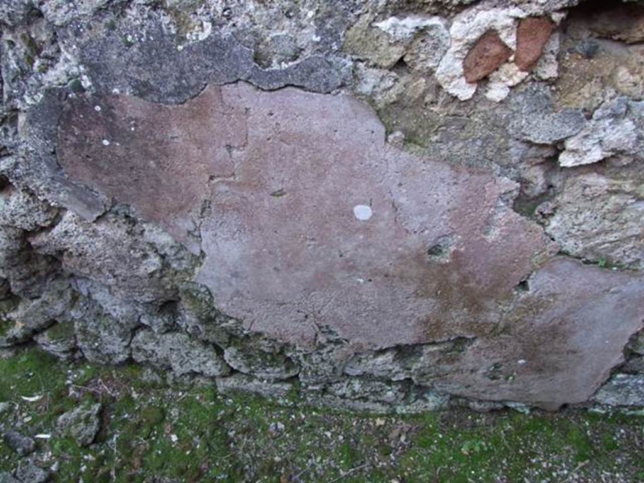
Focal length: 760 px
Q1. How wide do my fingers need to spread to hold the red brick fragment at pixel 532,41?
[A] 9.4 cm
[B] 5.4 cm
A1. [B] 5.4 cm

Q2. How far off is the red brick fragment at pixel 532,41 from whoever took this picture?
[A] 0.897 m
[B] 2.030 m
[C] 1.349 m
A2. [C] 1.349 m

